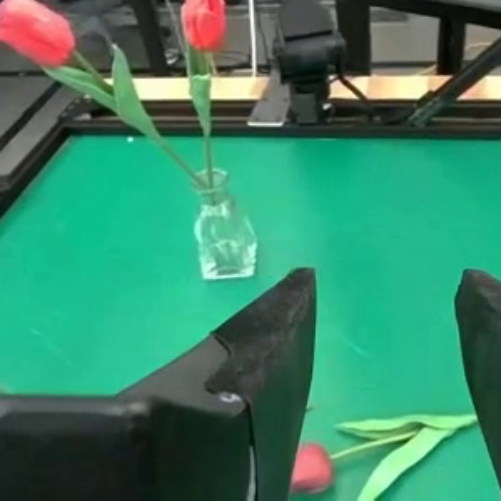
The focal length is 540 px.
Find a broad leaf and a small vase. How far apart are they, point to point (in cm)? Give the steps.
Broad leaf: pixel (409, 453), depth ≈ 39.7 cm
Small vase: pixel (224, 231), depth ≈ 53.1 cm
Difference in the image plane ≈ 22.6 cm
Depth difference = 53.1 − 39.7 = 13.4 cm
Total distance = √(difference in the image plane² + depth difference²) = √(22.6² + 13.4²) = 26.3 cm
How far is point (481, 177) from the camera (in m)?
0.66
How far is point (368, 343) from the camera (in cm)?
48.8
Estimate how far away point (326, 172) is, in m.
0.68
